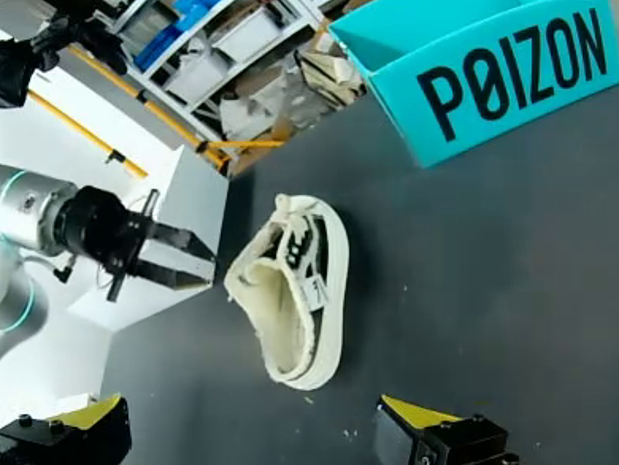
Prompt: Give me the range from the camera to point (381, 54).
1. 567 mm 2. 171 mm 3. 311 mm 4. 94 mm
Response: 1

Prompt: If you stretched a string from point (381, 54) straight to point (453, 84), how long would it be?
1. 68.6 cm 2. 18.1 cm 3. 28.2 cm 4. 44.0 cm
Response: 3

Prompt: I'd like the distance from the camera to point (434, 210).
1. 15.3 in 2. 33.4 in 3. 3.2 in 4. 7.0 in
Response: 1

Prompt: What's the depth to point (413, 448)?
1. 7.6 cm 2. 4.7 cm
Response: 1

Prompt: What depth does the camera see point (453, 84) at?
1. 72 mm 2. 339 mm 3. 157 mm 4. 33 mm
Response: 2

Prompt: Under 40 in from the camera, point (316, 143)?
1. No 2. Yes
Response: 2

